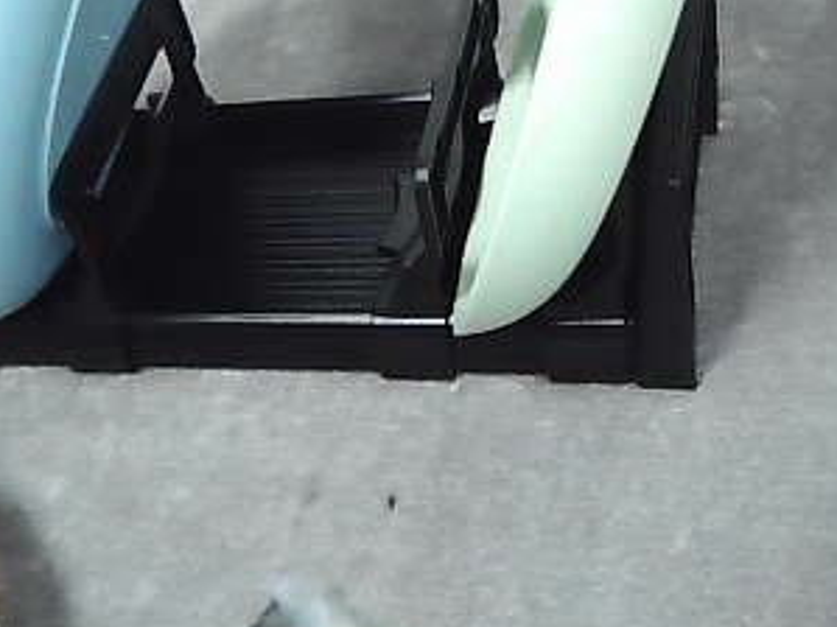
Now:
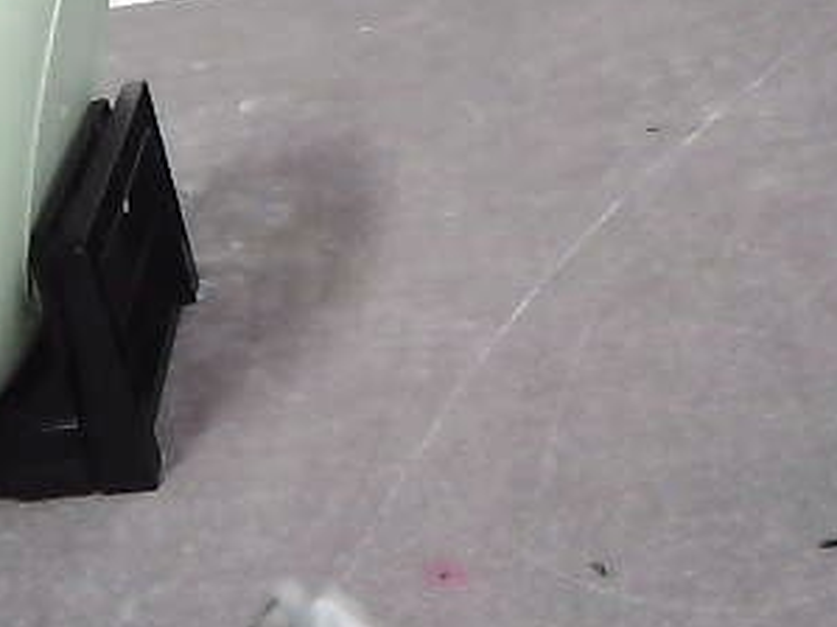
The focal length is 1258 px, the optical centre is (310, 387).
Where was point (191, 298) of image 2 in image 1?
[712, 127]
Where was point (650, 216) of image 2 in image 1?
out of view
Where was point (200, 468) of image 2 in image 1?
[743, 370]
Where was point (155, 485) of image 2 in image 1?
[694, 384]
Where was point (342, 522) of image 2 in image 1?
out of view
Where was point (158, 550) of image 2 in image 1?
[706, 467]
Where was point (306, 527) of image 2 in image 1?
out of view
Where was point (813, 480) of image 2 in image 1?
out of view
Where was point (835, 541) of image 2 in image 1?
out of view
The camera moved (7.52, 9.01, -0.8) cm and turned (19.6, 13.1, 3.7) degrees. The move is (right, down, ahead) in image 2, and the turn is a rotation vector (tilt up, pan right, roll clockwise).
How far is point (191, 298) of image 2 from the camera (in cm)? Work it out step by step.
Same point in image 1: (712, 127)
Lens distortion: small
Without the rotation = (712, 127) rotated by (-19.6, -13.1, -3.7) degrees = (403, 550)
Parallax in y = 550 - 298 = 252 px
Pixels from centre = 550 - 387 = 163 px
Depth = (focal length * move down - pixels from centre * move ahead) / parallax = (1258 * 9.01 - 163 * (-0.8)) / 252 = (11334.58 - (-130.4)) / 252 = 11464.98 / 252 = 45.5 cm
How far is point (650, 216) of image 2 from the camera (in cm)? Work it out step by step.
Same point in image 1: out of view, so can't triangulate
Depth by eye: about 44.0 cm
